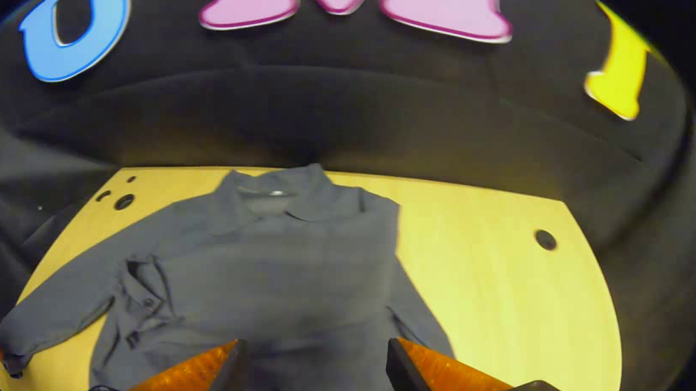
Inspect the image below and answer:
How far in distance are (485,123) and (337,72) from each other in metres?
0.235

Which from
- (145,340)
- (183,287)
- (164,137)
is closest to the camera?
(145,340)

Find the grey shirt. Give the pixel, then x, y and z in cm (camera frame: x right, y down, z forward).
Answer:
(283, 283), at (-7.6, 12.0, 30.6)

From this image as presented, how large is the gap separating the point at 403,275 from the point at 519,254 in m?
0.223

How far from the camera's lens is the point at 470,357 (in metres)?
0.244

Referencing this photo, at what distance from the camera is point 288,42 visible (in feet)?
0.905

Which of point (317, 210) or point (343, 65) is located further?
point (317, 210)

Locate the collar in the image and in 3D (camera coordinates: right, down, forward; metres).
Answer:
(279, 194), at (-0.114, -0.004, 0.446)

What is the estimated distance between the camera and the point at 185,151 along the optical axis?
0.462 meters

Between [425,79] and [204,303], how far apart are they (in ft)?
1.384

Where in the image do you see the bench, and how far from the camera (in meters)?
(513, 300), 0.310 meters

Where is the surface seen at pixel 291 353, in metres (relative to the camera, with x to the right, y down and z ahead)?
(-0.054, 0.184, 0.234)

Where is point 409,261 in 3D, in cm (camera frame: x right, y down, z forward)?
(8.7, 10.1, 36.2)

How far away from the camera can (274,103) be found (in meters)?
0.362

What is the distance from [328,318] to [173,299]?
0.653ft

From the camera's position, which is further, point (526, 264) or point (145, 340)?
point (526, 264)

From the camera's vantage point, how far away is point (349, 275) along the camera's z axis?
321 millimetres

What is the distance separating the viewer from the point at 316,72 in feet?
1.041

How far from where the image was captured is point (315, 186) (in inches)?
18.04

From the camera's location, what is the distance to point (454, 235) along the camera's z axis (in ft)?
1.335
